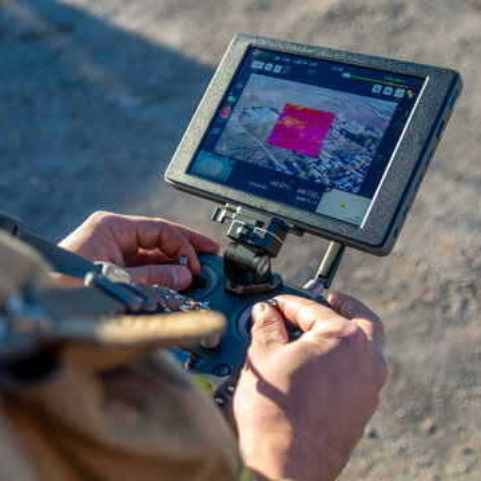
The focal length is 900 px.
width of the tablet screen at <307, 132> in scene: 16.2 centimeters
width of the drone remote controller at <301, 170>: 18.6 centimeters
the drone remote controller at <301, 170> estimated length: 28.6 centimeters
width across the metal support rod at <330, 263>: 1.4 centimeters
the black plastic frame at <397, 170> est. width: 19.1 centimeters
